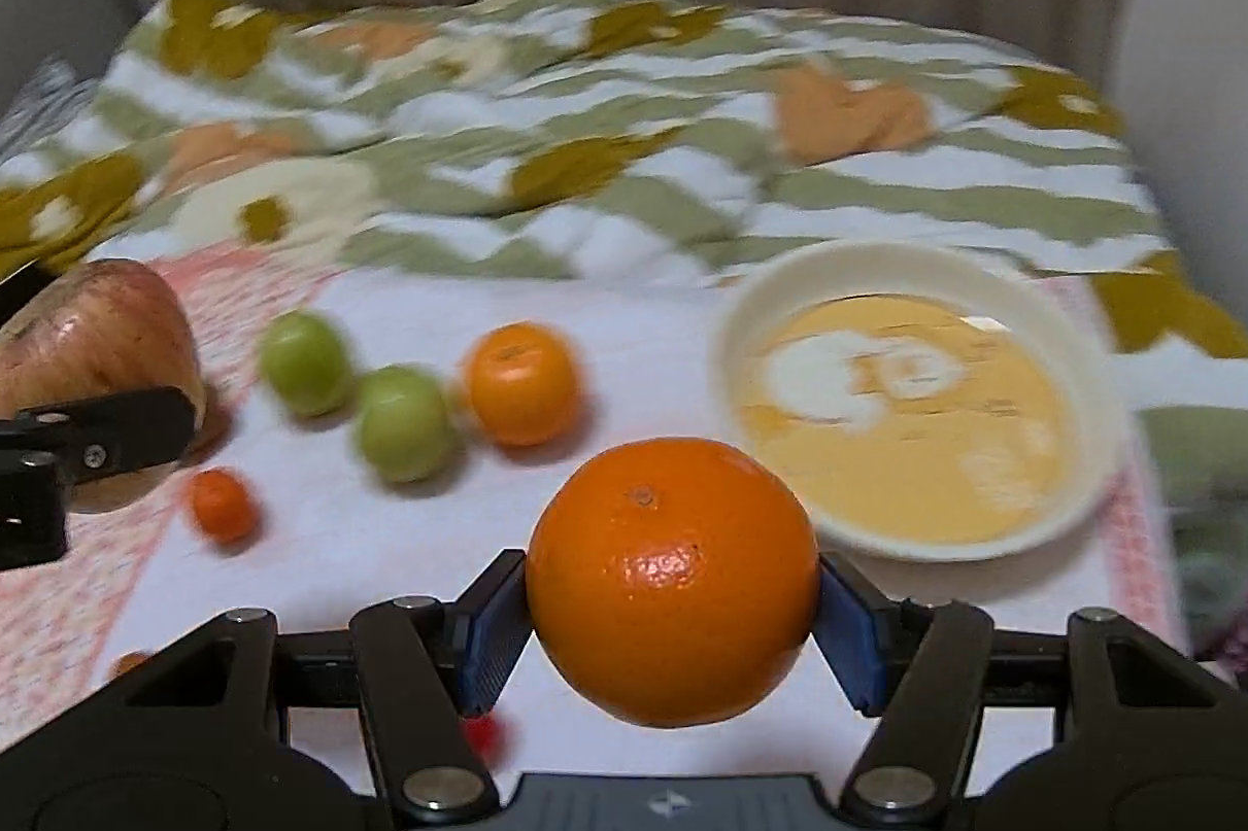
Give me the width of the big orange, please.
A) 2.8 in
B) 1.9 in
B) 1.9 in
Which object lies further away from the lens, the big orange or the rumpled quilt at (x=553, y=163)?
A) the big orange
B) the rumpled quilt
B) the rumpled quilt
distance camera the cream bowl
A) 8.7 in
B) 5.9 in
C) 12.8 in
C) 12.8 in
